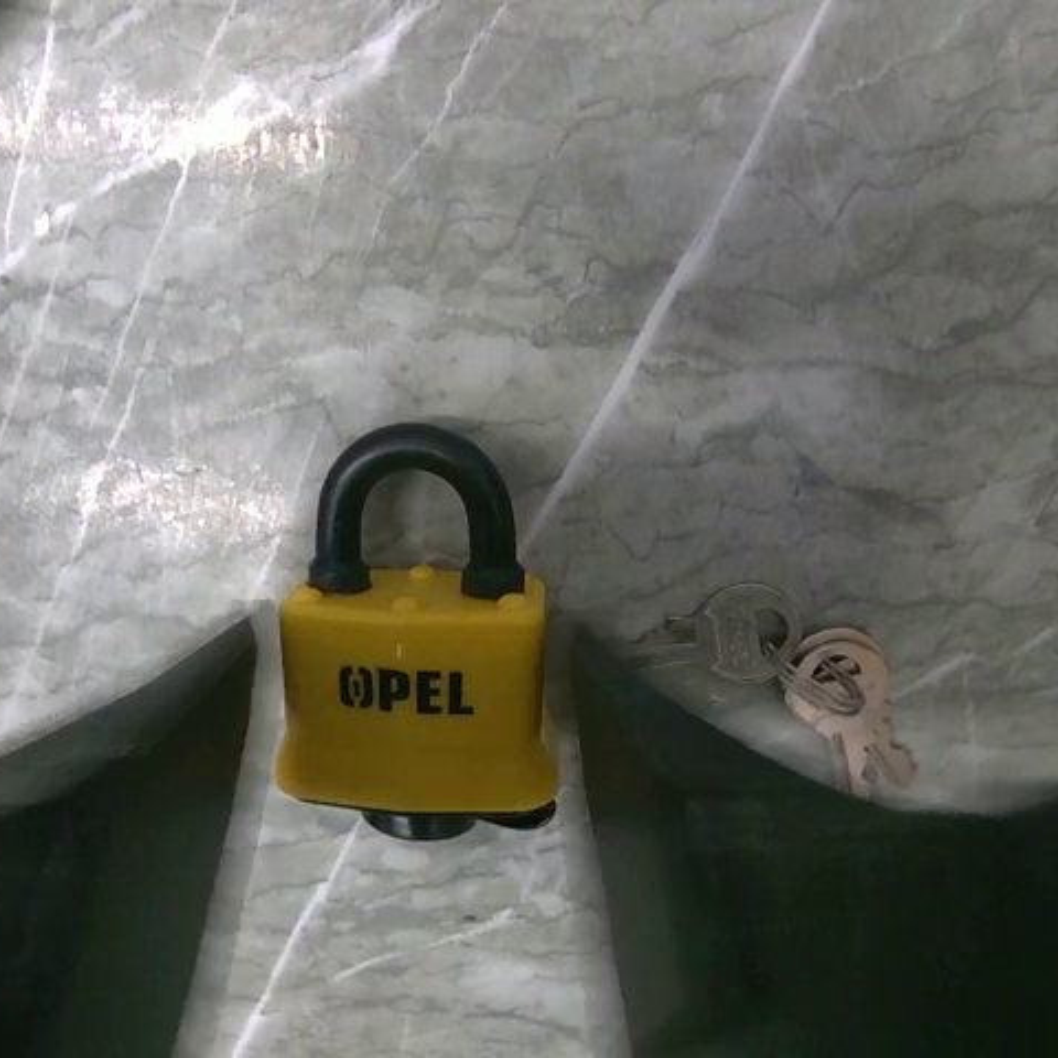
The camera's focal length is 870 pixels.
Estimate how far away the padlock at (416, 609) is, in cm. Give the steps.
Real span ~ 7.0 cm
Edge pixels: (416, 424), (416, 838)
Span in the image = 838 - 424 = 414 px
Depth = focal length * real span / span in the image = 870 * 7.0 / 414 = 14.7 cm
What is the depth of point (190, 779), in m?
0.10
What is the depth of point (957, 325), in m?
0.14
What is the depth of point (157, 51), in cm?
13.4
